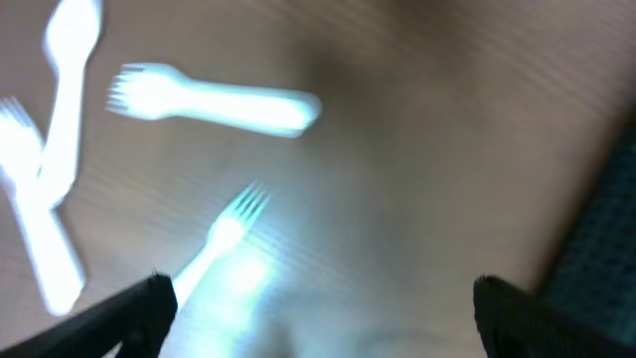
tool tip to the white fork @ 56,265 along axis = 136mm
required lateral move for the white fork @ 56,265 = left
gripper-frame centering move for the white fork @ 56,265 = left by 219mm, then down by 109mm
